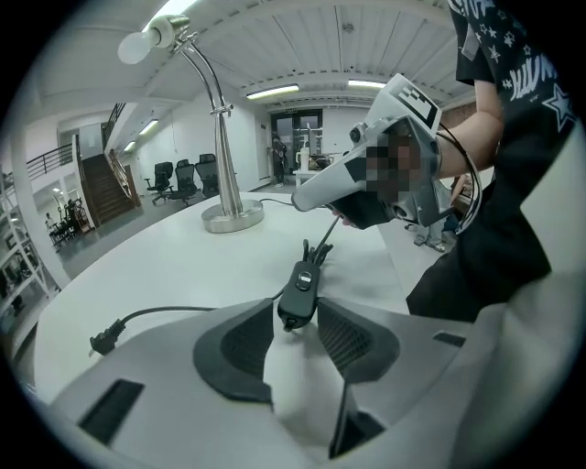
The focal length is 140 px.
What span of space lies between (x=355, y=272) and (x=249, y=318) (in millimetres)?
147

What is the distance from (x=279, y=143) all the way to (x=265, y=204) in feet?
15.10

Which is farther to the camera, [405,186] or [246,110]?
[246,110]

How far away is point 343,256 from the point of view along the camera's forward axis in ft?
0.64

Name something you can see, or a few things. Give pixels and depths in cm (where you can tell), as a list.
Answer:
- plug (104, 341)
- white counter (165, 267)
- bulb (135, 48)
- lamp (220, 114): 20.3 cm
- black switch (299, 286): 10.7 cm

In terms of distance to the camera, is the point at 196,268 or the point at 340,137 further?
the point at 340,137

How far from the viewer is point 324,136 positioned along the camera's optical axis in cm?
370.1

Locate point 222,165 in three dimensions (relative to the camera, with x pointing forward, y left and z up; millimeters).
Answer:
(251, 147, 141)

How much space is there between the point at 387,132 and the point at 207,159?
2884 mm

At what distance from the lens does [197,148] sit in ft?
8.45

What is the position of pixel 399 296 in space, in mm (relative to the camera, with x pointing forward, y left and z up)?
(130, -122, -73)

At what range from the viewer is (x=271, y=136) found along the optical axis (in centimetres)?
409.6

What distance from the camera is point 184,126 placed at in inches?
92.43

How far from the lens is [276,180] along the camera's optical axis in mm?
4208

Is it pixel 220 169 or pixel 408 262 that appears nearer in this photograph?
pixel 220 169

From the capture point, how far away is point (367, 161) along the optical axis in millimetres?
102

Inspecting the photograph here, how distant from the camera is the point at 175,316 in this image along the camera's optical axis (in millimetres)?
108

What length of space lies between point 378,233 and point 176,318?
1.114ft
